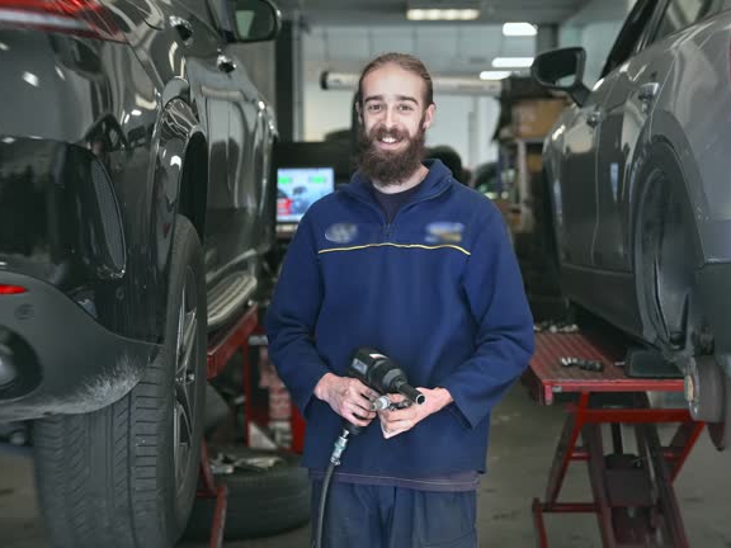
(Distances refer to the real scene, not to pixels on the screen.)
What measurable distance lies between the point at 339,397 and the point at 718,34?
107cm

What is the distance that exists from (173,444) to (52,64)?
2.73 ft

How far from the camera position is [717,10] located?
2.26 m

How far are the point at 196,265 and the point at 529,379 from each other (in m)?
1.11

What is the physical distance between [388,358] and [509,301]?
0.26 meters

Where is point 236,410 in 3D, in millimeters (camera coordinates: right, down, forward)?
(-750, 795, 5694)

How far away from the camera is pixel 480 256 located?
1.89 meters

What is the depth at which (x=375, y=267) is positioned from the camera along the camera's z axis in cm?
191

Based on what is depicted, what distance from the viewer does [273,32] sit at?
3332mm

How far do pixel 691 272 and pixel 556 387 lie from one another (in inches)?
19.4

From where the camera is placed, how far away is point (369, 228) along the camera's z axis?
6.35 ft

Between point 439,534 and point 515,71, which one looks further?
point 515,71

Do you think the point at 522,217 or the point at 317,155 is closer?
the point at 317,155

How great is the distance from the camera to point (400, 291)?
1.89m

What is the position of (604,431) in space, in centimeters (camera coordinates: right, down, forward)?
(141, 93, 568)

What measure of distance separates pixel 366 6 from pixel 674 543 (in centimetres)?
1127

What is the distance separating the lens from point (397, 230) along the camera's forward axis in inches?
74.8

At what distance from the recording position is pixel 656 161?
231cm

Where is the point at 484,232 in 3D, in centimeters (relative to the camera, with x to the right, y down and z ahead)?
(23, -8, 190)

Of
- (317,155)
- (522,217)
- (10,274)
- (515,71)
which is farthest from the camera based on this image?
(515,71)

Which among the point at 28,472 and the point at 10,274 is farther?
the point at 28,472

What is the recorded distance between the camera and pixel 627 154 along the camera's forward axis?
267 cm

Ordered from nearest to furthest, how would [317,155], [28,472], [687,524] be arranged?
[687,524] → [28,472] → [317,155]
